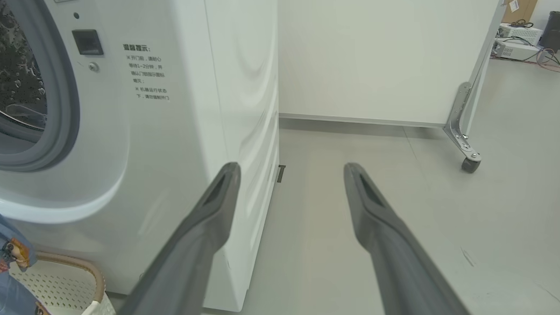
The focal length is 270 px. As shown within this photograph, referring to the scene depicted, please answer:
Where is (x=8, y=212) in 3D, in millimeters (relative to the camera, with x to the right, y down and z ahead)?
(-388, 78, 355)

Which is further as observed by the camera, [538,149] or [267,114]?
[538,149]

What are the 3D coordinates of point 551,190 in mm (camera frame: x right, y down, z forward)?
(803, 95, 729)

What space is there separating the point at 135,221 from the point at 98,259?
141mm

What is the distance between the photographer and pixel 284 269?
0.547 metres

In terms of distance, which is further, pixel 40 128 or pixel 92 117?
pixel 40 128

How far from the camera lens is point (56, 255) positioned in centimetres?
39.4

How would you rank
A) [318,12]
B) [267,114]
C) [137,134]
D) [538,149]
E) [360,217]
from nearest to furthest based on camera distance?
[360,217], [137,134], [267,114], [318,12], [538,149]

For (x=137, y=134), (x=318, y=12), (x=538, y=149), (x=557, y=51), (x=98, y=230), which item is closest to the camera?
(x=137, y=134)

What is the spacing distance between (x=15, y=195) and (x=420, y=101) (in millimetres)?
1013

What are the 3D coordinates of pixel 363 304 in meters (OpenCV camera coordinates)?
(0.158, 0.280, 0.481)

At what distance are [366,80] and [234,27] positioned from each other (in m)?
0.638

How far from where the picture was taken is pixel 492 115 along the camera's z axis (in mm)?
1152

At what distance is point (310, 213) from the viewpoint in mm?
680

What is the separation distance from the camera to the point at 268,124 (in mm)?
594

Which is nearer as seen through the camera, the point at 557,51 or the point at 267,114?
the point at 267,114

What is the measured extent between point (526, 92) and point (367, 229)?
192.1 cm

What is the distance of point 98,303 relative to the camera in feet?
1.111

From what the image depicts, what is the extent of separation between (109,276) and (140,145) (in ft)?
1.004

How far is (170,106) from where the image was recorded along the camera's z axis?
0.225 m

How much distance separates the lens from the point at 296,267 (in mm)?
549

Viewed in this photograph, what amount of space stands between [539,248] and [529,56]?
231.1 centimetres

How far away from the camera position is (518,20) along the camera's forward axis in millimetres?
2540
